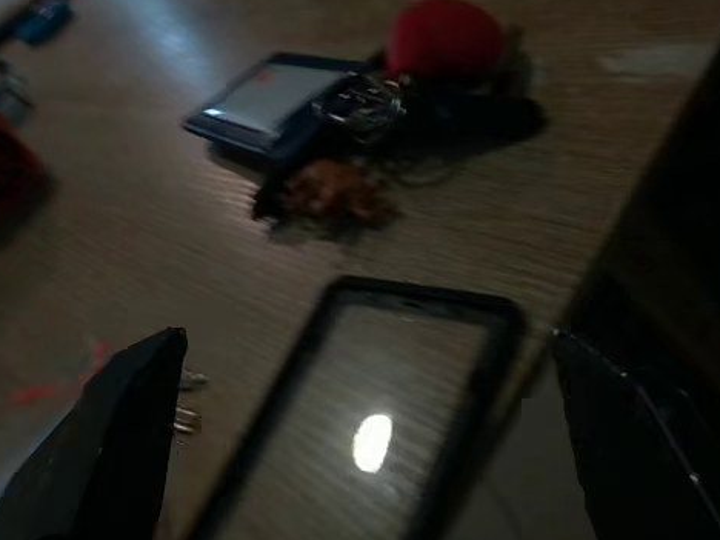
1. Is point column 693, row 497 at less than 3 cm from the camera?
no
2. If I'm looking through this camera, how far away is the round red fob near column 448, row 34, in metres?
About 0.225 m from the camera.
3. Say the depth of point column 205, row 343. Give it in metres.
About 0.224 m from the camera.
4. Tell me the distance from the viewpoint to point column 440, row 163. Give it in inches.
Its depth is about 8.9 in.
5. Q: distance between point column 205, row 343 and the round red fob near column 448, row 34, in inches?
5.6 in or so.
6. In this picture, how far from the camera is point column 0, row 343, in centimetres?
29.6 cm, roughly.
